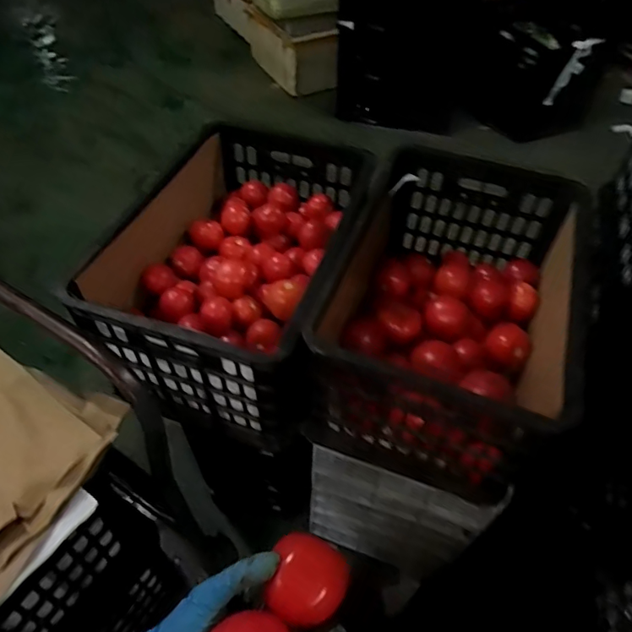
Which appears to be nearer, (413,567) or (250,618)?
(250,618)

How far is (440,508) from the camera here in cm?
87.0

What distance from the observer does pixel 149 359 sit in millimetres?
698

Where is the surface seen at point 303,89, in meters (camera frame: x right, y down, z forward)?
(-0.065, -1.205, 2.599)

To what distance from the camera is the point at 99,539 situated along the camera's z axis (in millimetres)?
714

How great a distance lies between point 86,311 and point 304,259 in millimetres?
354

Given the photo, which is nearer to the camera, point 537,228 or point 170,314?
point 170,314

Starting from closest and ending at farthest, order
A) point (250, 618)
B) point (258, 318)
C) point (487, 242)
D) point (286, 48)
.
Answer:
1. point (250, 618)
2. point (258, 318)
3. point (487, 242)
4. point (286, 48)

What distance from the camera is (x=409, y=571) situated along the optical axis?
1.17m

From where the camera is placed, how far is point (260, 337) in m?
0.75

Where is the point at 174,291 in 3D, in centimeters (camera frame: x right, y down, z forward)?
(-22.9, -4.0, 79.1)

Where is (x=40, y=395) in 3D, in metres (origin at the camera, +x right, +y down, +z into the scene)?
(-0.389, 0.112, 0.689)

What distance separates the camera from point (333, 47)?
8.067 feet

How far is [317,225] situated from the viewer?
86.0 centimetres

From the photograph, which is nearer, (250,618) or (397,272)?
(250,618)

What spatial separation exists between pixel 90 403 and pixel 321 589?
1.460 ft

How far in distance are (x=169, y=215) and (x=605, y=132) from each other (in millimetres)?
2408

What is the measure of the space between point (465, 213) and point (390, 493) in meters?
0.54

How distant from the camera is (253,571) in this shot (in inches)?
13.99

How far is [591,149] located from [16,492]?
246.8 centimetres

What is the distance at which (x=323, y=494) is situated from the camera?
3.280ft

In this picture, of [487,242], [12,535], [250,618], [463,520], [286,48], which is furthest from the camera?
[286,48]

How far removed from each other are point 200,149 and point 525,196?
1.910 ft
